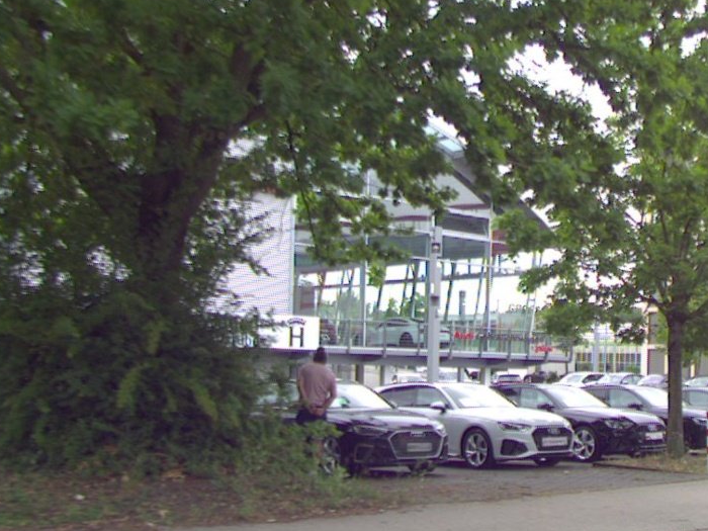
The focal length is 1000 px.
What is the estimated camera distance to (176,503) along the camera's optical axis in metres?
9.08

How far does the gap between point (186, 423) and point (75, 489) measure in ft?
4.17

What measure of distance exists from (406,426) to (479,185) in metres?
6.32

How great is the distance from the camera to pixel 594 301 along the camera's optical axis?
54.0ft

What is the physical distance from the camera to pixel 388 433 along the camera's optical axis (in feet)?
45.1

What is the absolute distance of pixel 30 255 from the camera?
11.0 meters

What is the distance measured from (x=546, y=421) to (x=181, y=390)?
24.9 ft

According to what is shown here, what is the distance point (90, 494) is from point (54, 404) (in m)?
1.19

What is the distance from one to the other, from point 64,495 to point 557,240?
404 inches

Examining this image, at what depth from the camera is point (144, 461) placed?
31.9 ft

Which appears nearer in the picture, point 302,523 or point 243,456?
point 302,523

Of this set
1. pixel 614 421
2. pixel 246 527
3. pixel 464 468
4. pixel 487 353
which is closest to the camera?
pixel 246 527

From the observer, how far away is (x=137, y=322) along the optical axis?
9940 millimetres

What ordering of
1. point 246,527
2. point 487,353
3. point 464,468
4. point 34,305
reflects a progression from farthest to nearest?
point 487,353 > point 464,468 > point 34,305 > point 246,527

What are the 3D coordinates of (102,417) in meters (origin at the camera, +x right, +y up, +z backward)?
(-2.43, -1.43, -9.85)

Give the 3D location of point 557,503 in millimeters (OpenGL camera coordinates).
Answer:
(2222, -2483, -10622)

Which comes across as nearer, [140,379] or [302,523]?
[302,523]

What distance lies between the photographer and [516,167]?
26.4 feet

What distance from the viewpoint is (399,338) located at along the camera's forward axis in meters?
33.9

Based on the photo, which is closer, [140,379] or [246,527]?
[246,527]

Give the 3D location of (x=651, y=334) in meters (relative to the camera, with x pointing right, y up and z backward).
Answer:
(5.25, -1.15, -17.37)

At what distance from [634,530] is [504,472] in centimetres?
512

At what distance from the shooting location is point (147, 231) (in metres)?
10.4
